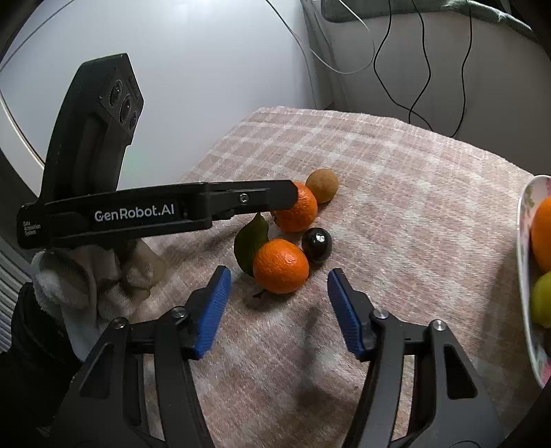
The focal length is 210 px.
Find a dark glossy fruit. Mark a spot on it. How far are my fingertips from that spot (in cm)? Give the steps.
Where the fingertips would meet: pixel (278, 276), depth ≈ 12.9 cm
Dark glossy fruit: pixel (316, 240), depth ≈ 13.9 cm
Forward = object depth - fingertip depth = 13.9 - 12.9 = 1.0 cm
Right of the fingertips ≈ 2.5 cm
Down from the fingertips ≈ -2.2 cm
Straight-line distance = √(forward² + right² + down²) = √(1.0² + 2.5² + (-2.2)²) = 3.5 cm
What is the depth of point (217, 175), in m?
0.263
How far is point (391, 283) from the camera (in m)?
0.119
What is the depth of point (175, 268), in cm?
19.1
